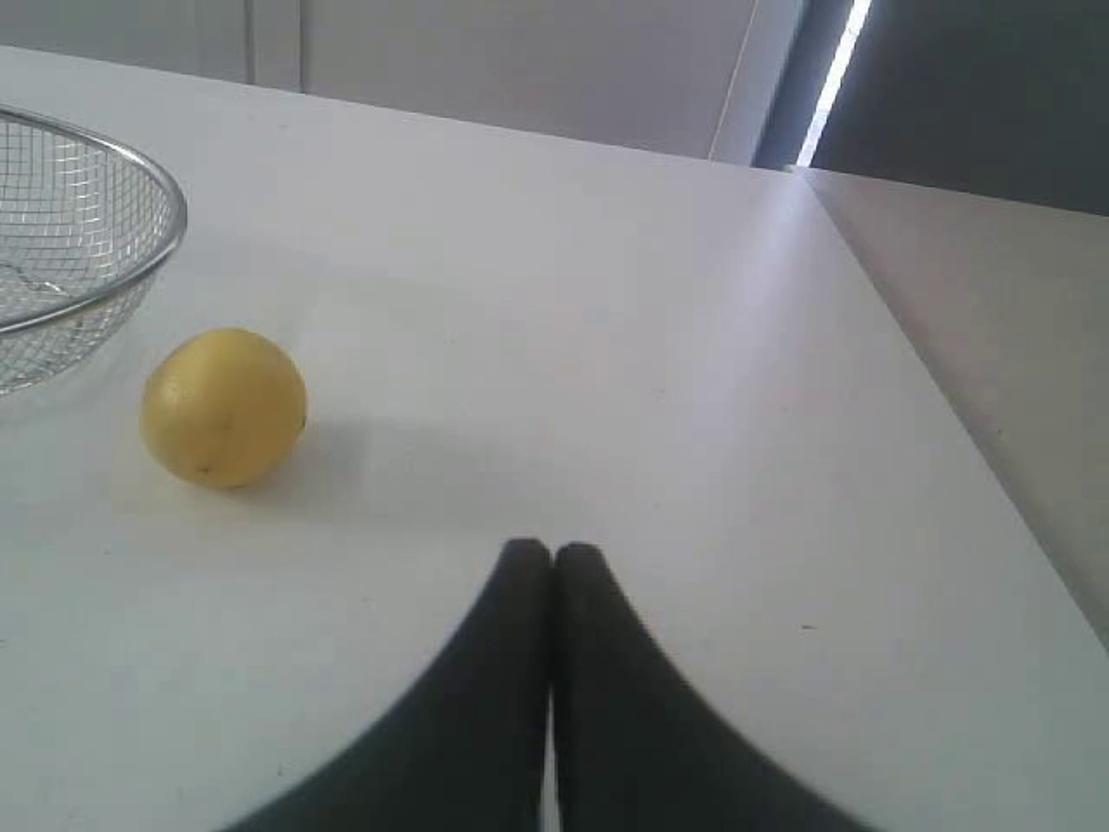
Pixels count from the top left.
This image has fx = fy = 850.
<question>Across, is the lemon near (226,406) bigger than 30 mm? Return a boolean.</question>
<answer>true</answer>
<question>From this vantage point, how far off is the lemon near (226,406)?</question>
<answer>It's about 312 mm away.</answer>
